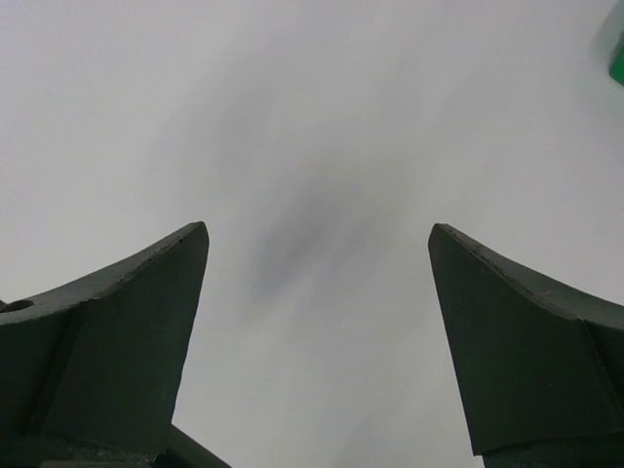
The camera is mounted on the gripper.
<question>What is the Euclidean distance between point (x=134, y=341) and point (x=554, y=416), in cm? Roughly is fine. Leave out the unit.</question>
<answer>9</answer>
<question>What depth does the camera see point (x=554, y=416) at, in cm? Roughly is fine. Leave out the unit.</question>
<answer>7</answer>
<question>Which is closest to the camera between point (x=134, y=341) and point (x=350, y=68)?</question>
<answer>point (x=134, y=341)</answer>
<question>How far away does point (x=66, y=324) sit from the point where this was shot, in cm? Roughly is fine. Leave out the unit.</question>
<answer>7</answer>
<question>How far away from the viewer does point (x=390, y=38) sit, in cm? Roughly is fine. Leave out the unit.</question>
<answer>35</answer>
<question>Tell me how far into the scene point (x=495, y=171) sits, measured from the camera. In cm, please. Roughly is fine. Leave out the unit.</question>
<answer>34</answer>
